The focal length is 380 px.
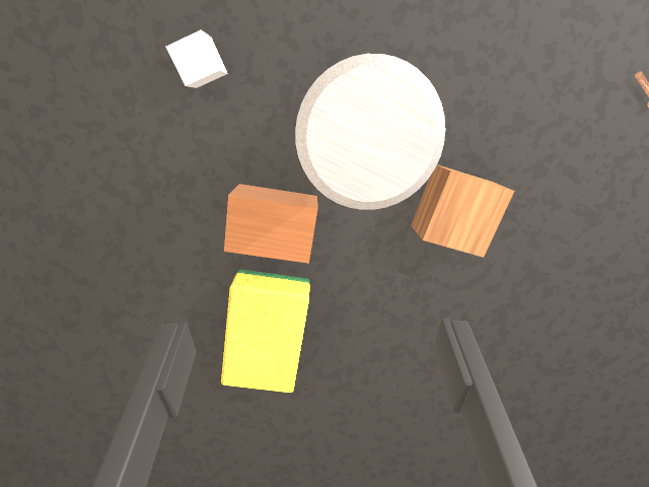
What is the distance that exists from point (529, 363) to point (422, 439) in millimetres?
120

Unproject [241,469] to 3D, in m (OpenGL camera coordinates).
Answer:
(-0.079, -0.215, -0.358)

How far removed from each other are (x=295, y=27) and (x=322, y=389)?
0.279 meters

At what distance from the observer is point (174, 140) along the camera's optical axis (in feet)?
0.840

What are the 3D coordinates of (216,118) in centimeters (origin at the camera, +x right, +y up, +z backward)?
(-7.2, 8.4, -25.2)

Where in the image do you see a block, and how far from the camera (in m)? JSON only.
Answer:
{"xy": [460, 211], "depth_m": 0.244}

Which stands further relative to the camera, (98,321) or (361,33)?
(98,321)

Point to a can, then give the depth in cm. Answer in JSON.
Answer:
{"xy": [370, 131], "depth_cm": 12.8}

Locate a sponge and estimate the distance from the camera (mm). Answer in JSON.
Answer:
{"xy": [265, 331], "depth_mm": 273}

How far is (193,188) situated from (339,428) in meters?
0.247

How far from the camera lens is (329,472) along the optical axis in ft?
1.189

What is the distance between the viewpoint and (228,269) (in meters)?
0.289

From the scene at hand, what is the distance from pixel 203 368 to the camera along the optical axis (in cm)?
31.9

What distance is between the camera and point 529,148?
264 mm

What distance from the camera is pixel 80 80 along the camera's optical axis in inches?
9.54

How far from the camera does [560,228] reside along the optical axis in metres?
0.285

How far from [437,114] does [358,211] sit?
0.493ft

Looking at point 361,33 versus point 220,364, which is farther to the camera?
point 220,364

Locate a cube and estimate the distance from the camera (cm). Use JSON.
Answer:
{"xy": [197, 59], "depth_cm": 21.9}

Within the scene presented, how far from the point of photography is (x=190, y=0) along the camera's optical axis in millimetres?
229

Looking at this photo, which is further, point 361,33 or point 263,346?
point 263,346
